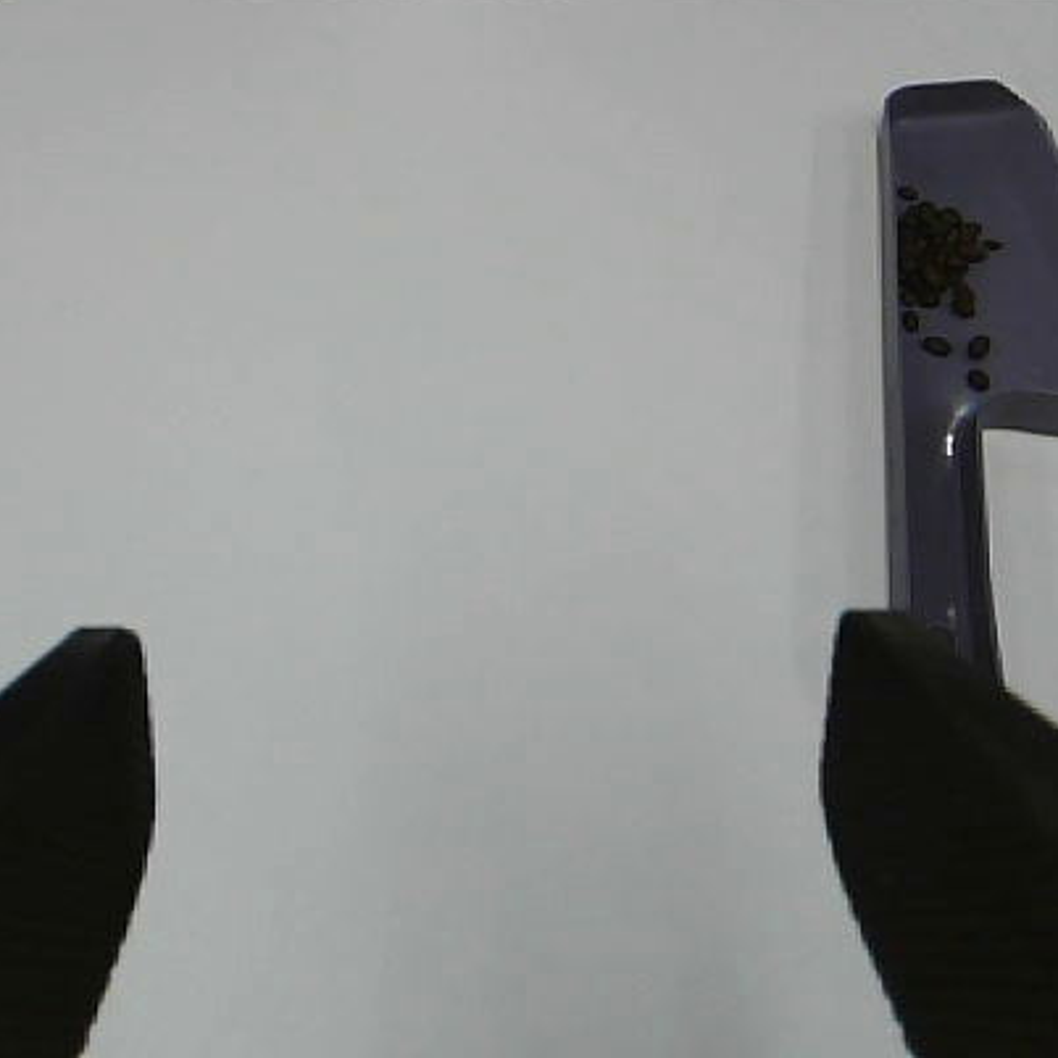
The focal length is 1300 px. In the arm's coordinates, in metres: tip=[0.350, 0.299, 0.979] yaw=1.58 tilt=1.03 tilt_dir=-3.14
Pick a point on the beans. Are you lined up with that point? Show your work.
Beans: pixel (938, 261)
Spot straight below the gripper: below the picture
Gap right in the picture ≈ 0.192 m
Gap up in the picture ≈ 0.305 m
Picture right, in the arm's axes = (cos(yaw), sin(yaw)) = (cos(1.58), sin(1.58)) = (-0.009, 1.000)
Picture up, in the arm's axes = (-sin(yaw), cos(yaw)) = (-1.000, -0.009)
Move = gap right × picture right + gap up × picture up = 0.192 × (-0.009, 1.000) + 0.305 × (-1.000, -0.009) = (-0.307, 0.189) m
Target = tip + move = (0.350, 0.299) + (-0.307, 0.189) = (0.043, 0.488) m
Distance to move = √((-0.307)² + 0.189²) = 0.361 m
Lined up (within 0.02 m)? 0.361 ≥ 0.02, so no
